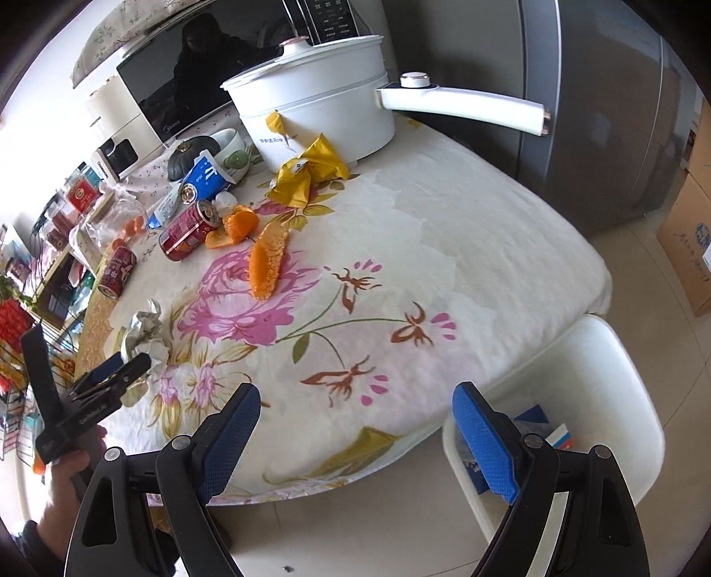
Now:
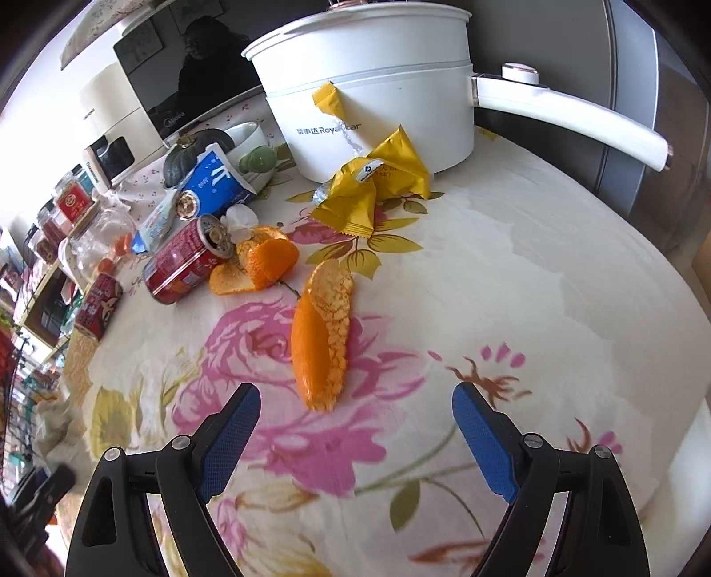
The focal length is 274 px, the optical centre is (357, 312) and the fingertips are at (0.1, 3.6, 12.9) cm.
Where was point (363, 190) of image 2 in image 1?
[300, 178]
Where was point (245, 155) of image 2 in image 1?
[227, 157]
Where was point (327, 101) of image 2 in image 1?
[274, 123]
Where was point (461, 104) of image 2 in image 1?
[371, 109]
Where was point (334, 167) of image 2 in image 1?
[280, 165]
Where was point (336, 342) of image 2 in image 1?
[275, 266]
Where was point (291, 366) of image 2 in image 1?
[250, 282]
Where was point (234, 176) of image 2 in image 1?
[220, 173]
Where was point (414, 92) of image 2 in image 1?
[331, 109]
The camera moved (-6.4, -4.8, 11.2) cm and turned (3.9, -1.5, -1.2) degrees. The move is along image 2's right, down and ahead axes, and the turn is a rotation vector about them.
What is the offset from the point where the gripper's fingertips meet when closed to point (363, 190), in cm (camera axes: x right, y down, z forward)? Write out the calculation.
Match in image 1: (300, 178)
Lens distortion: too large to triangulate
Depth ~ 20.1 cm
Right of the camera ~ 0.5 cm
Down from the camera ~ -9.6 cm
Offset = (right, down, depth) - fingertips = (0.5, -9.6, 20.1) - (0.1, 3.6, 12.9) = (0.4, -13.2, 7.2) cm
Would the fingertips close on that exact spot? no
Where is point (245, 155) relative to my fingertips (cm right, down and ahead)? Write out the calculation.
Match in image 1: (227, 157)
Lens distortion: too large to triangulate
Depth ~ 23.9 cm
Right of the camera ~ -11.9 cm
Down from the camera ~ -16.7 cm
Offset = (right, down, depth) - fingertips = (-11.9, -16.7, 23.9) - (0.1, 3.6, 12.9) = (-12.0, -20.3, 11.0) cm
Would the fingertips close on that exact spot? no
